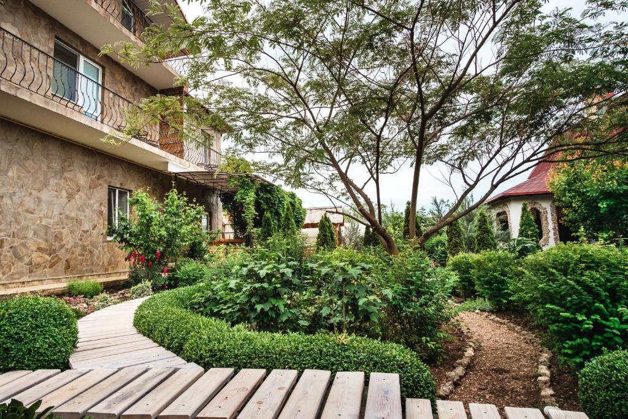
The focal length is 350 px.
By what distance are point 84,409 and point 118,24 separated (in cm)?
953

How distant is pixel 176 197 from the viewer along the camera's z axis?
8.77 m

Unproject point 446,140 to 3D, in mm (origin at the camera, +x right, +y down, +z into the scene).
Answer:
(2420, -1263, 6465)

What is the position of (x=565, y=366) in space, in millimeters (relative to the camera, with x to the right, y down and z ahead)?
(2644, 1649, 3725)

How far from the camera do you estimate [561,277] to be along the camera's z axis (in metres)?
3.54

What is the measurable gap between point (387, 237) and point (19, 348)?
4765 millimetres

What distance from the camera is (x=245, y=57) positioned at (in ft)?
16.8

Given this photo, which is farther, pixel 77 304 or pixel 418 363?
pixel 77 304

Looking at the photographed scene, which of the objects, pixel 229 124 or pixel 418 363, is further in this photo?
pixel 229 124

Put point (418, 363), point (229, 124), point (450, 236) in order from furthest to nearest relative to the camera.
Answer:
point (450, 236) > point (229, 124) > point (418, 363)

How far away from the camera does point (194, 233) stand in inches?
355

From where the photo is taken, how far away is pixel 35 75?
7289 mm

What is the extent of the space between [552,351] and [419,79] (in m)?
3.80

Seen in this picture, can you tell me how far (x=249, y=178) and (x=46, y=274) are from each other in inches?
259

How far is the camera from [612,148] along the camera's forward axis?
18.0 feet

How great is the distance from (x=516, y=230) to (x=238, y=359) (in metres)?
14.8

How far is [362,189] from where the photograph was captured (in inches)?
257

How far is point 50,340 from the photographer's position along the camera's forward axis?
330 cm

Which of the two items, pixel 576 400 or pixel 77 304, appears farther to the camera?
pixel 77 304

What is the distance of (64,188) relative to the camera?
26.1 feet

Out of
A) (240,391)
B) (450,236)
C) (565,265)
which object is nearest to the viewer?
(240,391)

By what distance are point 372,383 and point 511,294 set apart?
5.16m

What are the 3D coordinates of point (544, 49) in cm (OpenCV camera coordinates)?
(326, -225, 502)
